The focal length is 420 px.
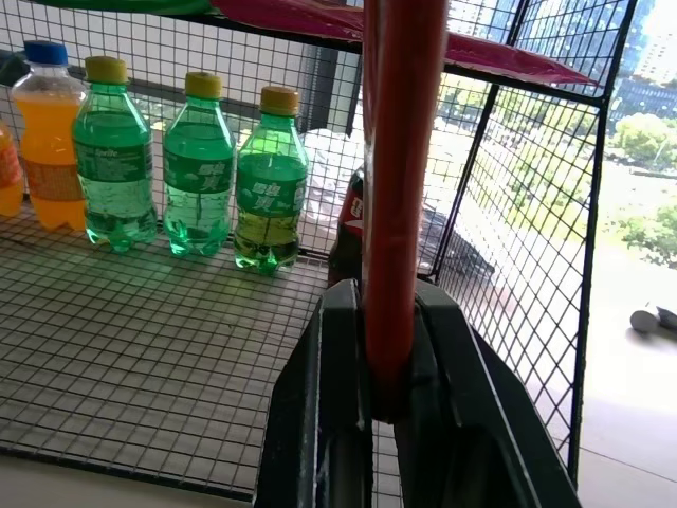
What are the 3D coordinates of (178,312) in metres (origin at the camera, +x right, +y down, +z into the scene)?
(-0.117, 0.044, 0.315)

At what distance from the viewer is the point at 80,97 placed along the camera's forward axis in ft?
1.153

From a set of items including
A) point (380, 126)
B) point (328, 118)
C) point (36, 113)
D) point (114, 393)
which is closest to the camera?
point (380, 126)

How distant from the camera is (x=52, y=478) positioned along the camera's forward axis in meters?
0.198

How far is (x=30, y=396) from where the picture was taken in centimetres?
23.2

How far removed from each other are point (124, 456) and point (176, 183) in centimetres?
21.1

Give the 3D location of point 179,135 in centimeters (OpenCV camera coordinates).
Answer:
(-12.3, -9.5, 33.5)

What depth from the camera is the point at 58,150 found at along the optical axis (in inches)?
13.58

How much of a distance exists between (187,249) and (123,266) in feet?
0.178

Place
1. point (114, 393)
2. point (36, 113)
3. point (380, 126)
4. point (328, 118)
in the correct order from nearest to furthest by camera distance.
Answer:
point (380, 126) < point (114, 393) < point (36, 113) < point (328, 118)

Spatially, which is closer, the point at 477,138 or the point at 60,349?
the point at 60,349

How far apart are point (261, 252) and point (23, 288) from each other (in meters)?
0.179

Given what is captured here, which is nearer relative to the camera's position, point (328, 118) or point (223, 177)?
point (223, 177)

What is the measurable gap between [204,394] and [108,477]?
0.212 feet

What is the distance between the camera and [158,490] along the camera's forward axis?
0.200 m

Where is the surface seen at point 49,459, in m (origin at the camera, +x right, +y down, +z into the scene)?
(-0.140, 0.102, 0.205)

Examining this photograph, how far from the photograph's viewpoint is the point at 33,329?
0.273 m

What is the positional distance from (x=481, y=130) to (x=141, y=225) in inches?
12.28

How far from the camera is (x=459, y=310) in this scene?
0.074 metres

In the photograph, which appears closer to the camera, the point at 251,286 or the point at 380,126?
the point at 380,126

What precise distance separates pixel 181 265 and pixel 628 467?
1.217 ft

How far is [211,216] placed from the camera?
363mm

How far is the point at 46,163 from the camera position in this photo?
347 mm
